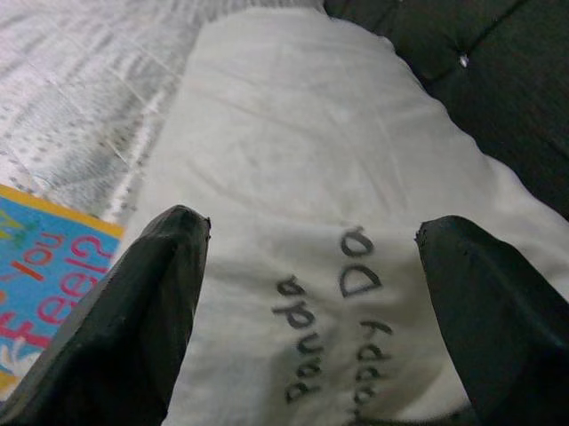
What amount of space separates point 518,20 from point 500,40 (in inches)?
0.92

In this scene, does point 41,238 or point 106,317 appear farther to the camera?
point 41,238

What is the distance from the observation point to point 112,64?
598mm

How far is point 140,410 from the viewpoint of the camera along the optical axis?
0.211ft

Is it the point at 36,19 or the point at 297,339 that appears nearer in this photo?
the point at 297,339

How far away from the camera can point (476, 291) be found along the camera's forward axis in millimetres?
75

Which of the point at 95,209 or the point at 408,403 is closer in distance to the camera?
the point at 408,403

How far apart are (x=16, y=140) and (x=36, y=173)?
0.064 metres

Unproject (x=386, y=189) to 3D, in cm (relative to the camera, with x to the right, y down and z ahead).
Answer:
(6.3, -1.4, 22.8)

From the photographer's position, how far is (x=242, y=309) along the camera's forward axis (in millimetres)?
202

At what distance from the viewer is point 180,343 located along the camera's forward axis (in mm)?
80

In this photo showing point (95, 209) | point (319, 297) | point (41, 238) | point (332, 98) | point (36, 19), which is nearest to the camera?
point (319, 297)

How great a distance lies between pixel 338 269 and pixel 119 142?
1.236 ft

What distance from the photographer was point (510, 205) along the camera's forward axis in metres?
0.245

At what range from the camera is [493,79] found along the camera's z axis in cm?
39.0

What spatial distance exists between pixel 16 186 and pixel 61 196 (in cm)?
4.4

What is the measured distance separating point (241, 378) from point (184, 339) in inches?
5.39

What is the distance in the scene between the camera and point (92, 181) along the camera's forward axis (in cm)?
40.0

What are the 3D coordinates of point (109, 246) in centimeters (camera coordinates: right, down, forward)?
(-16.6, 3.2, 34.1)

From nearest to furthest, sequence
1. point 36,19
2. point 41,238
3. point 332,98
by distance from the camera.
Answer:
1. point 332,98
2. point 41,238
3. point 36,19

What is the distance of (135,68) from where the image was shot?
1.983 feet

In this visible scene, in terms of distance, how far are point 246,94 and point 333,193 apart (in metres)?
0.127

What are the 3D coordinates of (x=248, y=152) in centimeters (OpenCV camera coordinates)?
(-2.5, -4.1, 24.6)
